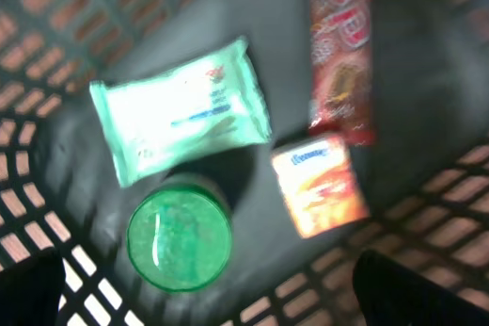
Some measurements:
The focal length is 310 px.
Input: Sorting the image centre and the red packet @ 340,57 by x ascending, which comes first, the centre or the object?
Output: the centre
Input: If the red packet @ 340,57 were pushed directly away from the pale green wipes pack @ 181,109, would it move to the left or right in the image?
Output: right
